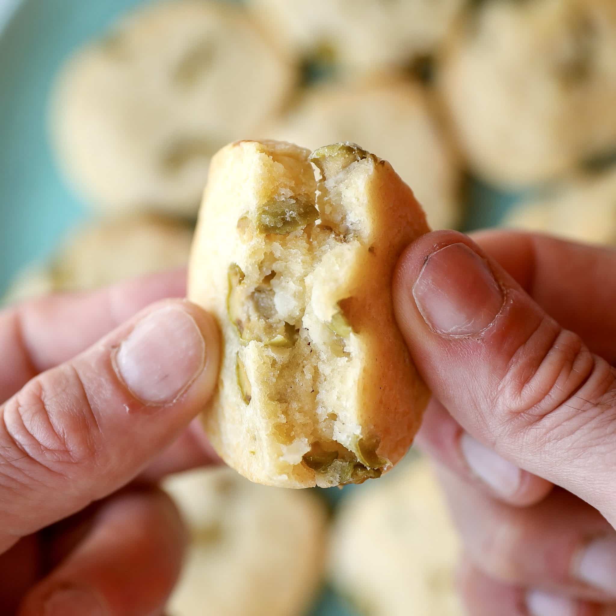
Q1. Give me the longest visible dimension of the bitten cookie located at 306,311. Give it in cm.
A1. Around 5.0 cm long.

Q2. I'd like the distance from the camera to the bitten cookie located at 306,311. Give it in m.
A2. Depth: 0.139 m.

